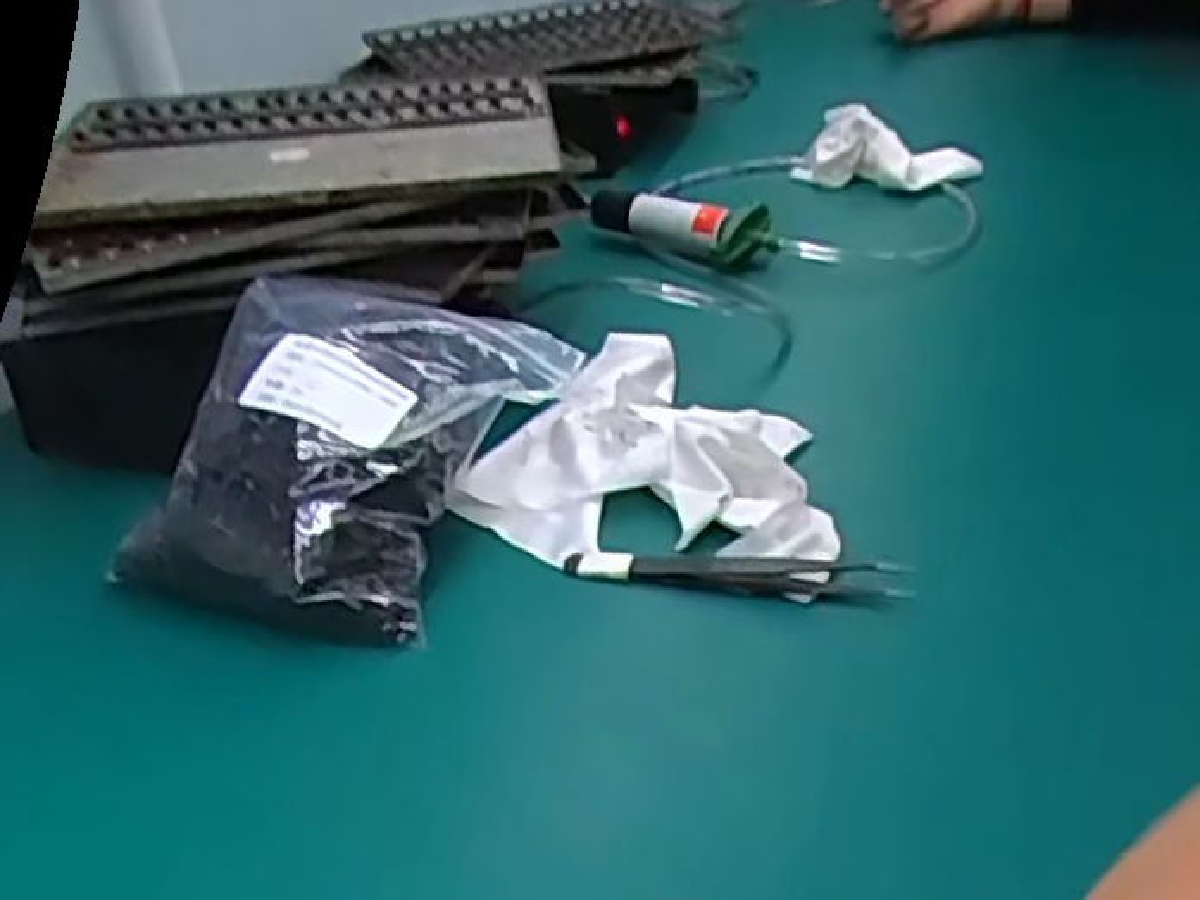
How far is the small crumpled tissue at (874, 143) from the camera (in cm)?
82.6
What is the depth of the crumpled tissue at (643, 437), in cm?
54.7
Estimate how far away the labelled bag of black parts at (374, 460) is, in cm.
50.4
